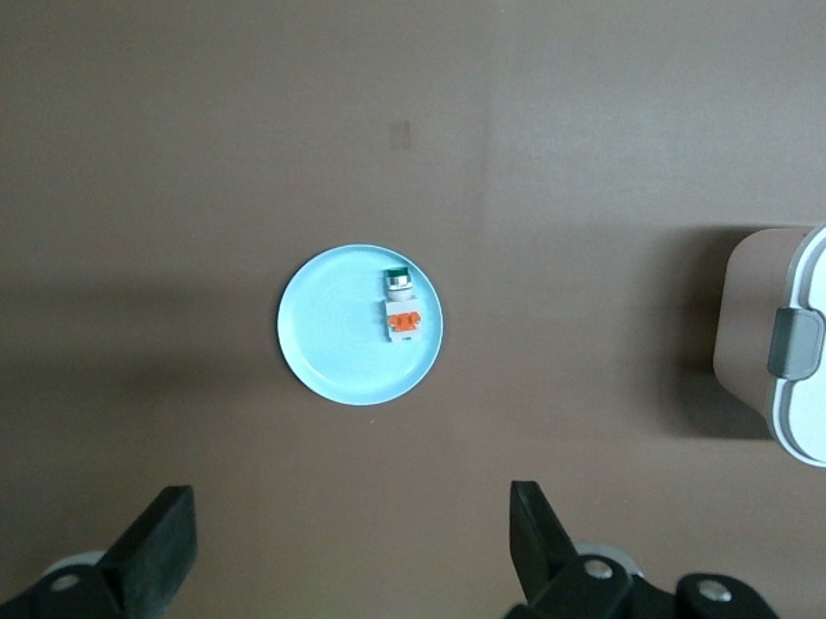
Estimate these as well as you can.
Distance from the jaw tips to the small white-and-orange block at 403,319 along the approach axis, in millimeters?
approximately 423 mm

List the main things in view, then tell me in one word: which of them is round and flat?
Plate

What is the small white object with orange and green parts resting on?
A light blue plate

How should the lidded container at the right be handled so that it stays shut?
Keep its latch closed

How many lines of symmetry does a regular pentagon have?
Five lines

